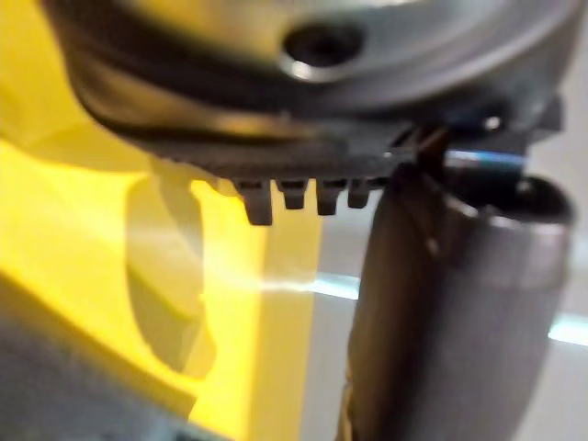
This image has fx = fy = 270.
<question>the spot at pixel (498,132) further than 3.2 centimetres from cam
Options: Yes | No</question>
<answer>Yes</answer>
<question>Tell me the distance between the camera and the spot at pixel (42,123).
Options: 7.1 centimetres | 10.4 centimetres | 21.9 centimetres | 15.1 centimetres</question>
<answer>7.1 centimetres</answer>
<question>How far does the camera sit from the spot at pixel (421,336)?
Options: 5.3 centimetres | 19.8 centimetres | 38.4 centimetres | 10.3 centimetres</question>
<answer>5.3 centimetres</answer>
